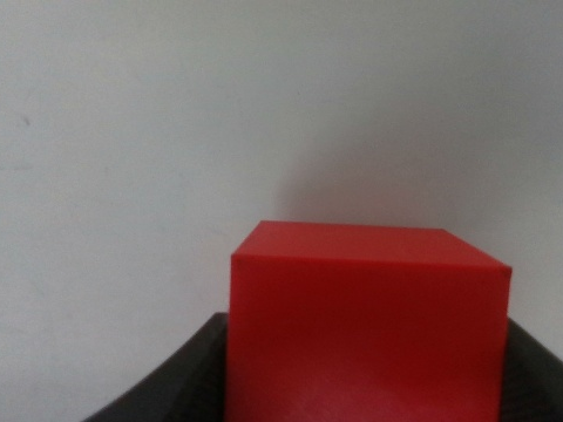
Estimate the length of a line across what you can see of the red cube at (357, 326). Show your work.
True size ≈ 5.0 cm
Edges: (229, 320), (506, 333)
Size in the image = √((506 − 229)² + (333 − 320)²) = 277 px
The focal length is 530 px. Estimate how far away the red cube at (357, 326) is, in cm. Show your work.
Depth = focal length × true size / size in the image = 530 × 5.0 / 277 = 9.6 cm
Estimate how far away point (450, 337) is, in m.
0.095
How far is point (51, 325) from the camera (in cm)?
15.2
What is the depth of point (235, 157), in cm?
14.8
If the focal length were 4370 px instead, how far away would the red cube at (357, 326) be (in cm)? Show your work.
Depth = focal length × true size / size in the image = 4370 × 5.0 / 277 = 78.9 cm
